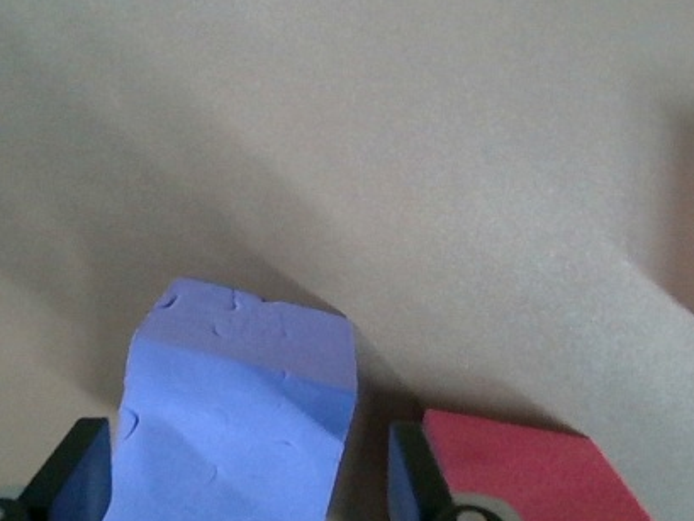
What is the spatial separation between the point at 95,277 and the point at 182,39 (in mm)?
84

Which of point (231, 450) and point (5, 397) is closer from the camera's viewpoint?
point (231, 450)

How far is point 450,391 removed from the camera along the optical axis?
23.4cm

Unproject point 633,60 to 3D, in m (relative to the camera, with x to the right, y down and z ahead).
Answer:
(0.089, -0.063, 0.209)

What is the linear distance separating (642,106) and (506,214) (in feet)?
0.18

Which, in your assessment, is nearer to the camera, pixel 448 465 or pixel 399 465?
pixel 399 465

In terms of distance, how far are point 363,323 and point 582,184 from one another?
0.09 metres

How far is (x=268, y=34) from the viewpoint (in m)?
0.20

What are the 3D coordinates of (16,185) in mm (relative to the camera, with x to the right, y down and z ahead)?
(-110, -25, 209)

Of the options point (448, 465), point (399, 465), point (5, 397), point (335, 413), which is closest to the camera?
point (399, 465)

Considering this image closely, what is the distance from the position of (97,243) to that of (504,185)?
136 mm

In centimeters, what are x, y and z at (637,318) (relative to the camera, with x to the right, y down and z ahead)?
(9.7, 1.9, 23.0)

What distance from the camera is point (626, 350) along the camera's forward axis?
233mm

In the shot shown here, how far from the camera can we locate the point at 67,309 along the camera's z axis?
0.722 ft

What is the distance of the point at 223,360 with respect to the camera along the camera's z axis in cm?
16.5

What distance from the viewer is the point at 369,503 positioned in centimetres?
24.3

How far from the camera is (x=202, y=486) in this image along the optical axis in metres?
0.17

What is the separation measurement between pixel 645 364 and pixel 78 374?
0.641 feet

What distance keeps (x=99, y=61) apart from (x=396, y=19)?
0.312ft

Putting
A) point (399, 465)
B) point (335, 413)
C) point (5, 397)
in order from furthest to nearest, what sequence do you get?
point (5, 397) > point (335, 413) > point (399, 465)

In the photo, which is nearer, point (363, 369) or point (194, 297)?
point (194, 297)

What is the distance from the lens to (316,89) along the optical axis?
20.6 cm

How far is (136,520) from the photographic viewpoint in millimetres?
171
